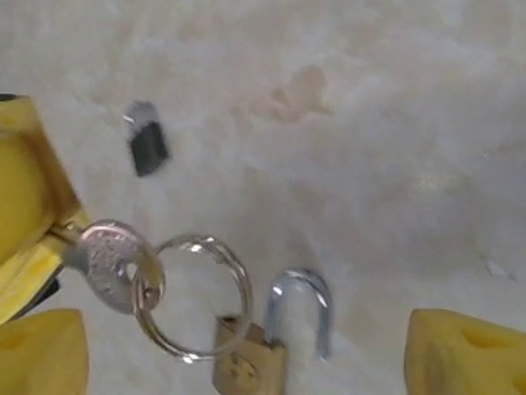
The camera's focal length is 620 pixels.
**right of the claw: the tiny silvery-grey metal key at (110, 266)?**
No.

**how far ahead of the gripper tips is the tiny silvery-grey metal key at (110, 266) along its axis**
12 mm.

